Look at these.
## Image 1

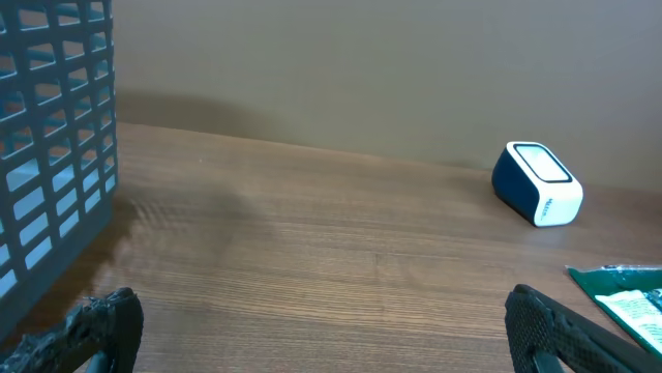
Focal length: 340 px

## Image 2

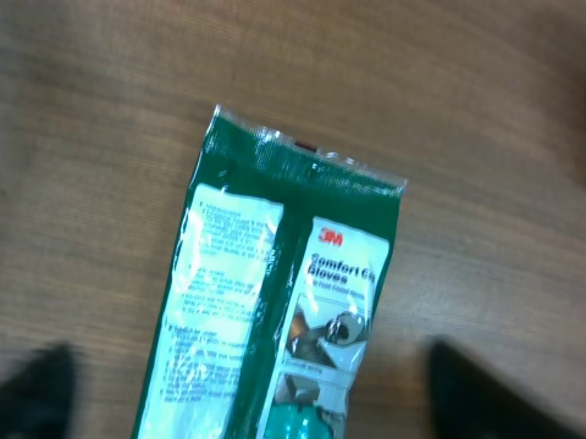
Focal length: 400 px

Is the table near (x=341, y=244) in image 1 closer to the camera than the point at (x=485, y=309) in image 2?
no
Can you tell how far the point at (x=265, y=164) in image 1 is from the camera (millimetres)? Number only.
529
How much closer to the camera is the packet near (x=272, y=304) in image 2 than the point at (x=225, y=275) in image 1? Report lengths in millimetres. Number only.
95
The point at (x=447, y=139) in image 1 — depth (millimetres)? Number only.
620
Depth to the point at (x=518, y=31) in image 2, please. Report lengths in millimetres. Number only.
339
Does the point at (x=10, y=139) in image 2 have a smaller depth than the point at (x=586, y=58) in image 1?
yes
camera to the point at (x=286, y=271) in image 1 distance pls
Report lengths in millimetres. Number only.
340
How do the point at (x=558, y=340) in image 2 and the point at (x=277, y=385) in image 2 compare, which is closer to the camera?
point at (x=277, y=385) in image 2
